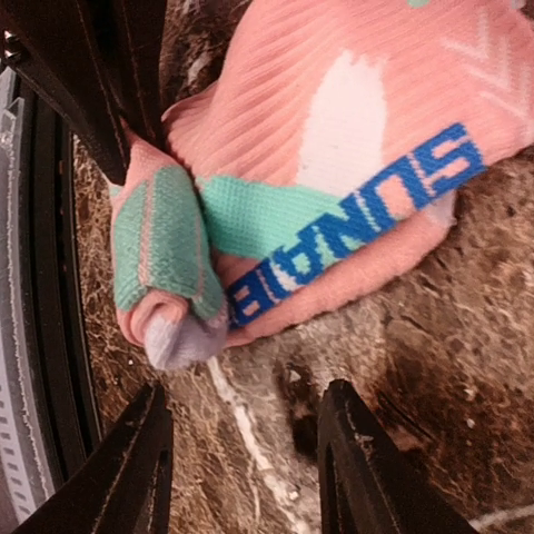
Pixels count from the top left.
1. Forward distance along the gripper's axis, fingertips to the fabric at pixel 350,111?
4.3cm
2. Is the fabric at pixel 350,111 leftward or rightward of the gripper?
Right
